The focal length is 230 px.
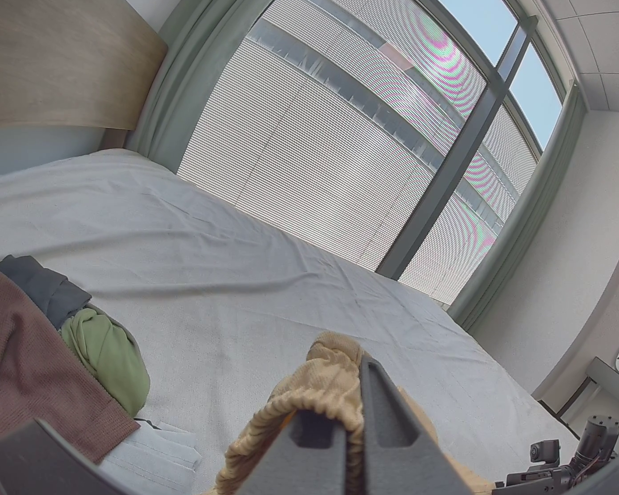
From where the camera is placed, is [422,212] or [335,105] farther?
[422,212]

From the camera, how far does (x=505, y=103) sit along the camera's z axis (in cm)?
115.5

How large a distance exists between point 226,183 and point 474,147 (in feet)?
4.905

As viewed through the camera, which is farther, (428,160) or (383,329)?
(428,160)

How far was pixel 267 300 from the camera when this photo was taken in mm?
523

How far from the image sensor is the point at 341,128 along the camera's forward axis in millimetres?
1125

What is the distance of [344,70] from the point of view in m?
1.010

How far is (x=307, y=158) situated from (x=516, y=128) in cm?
175.0

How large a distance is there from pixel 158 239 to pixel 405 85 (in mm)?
1419

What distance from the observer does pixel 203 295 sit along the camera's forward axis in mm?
422

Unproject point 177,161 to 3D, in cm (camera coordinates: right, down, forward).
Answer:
(-60.3, -37.3, 94.0)

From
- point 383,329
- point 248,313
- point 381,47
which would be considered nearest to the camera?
point 248,313

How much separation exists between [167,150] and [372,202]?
110.8 centimetres

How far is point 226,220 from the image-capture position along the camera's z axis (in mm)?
822

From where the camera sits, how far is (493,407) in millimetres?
475

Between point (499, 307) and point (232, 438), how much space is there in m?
2.153

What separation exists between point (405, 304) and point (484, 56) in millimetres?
1751

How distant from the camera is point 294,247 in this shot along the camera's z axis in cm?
97.0

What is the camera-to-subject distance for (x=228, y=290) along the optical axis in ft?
1.565

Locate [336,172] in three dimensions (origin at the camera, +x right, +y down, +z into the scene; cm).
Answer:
(14.3, -41.1, 121.4)

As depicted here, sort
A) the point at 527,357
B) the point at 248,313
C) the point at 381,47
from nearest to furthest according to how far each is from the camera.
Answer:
1. the point at 248,313
2. the point at 381,47
3. the point at 527,357

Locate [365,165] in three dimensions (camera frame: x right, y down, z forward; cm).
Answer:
(31.1, -46.6, 123.2)

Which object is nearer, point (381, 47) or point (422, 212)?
point (381, 47)
